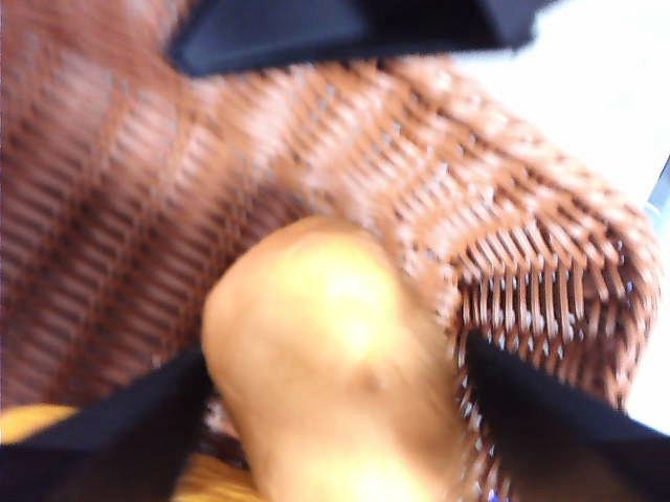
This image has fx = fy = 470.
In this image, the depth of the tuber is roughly 9.5 centimeters.
